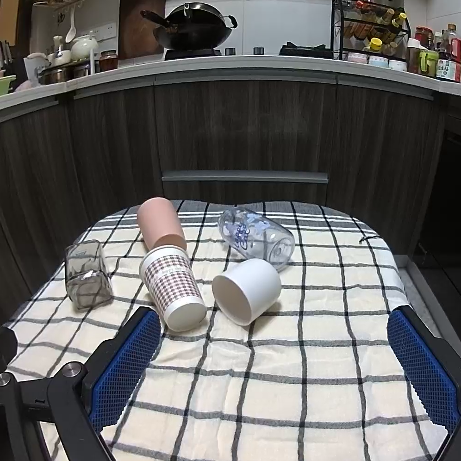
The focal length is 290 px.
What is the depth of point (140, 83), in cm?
78.4
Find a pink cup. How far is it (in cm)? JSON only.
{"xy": [157, 218], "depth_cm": 43.2}
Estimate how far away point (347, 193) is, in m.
1.011
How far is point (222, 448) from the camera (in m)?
0.194
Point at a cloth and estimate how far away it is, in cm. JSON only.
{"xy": [296, 411], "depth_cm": 23.4}
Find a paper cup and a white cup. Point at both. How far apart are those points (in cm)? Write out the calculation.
Paper cup: at (165, 270), depth ≈ 32.3 cm
White cup: at (250, 285), depth ≈ 31.1 cm
Offset in the image plane ≈ 10.5 cm
Depth offset = 32.3 - 31.1 = 1.2 cm
Distance = √(offset in the image plane² + depth offset²) = √(10.5² + 1.2²) = 10.6 cm
